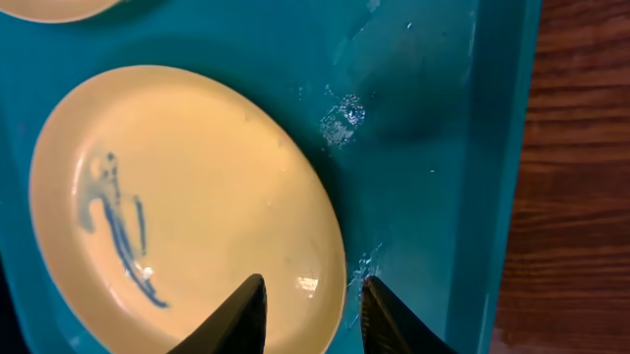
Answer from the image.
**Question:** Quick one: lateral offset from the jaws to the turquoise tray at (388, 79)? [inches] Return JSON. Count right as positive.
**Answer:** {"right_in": 1.3}

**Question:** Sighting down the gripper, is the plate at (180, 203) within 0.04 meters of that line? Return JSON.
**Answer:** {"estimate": false}

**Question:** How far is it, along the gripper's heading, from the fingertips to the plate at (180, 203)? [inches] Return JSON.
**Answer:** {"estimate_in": 3.3}

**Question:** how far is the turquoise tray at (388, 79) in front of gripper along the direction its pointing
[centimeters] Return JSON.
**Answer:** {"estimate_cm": 6.9}

